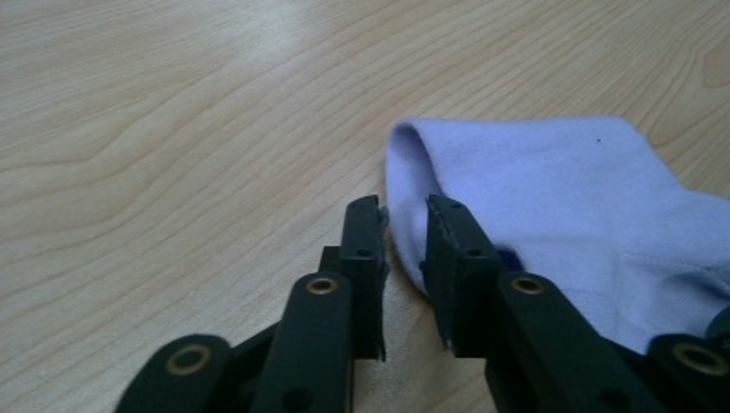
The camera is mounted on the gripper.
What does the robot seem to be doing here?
Gripping or folding some fabric
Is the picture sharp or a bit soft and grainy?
A bit soft and grainy
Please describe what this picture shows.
A black two-fingered gripper is at the edge of a piece of pale lavender fabric lying on a light wood-grain surface.
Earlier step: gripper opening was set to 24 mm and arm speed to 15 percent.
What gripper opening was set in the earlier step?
24 mm
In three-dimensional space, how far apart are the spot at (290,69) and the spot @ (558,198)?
10.9 cm
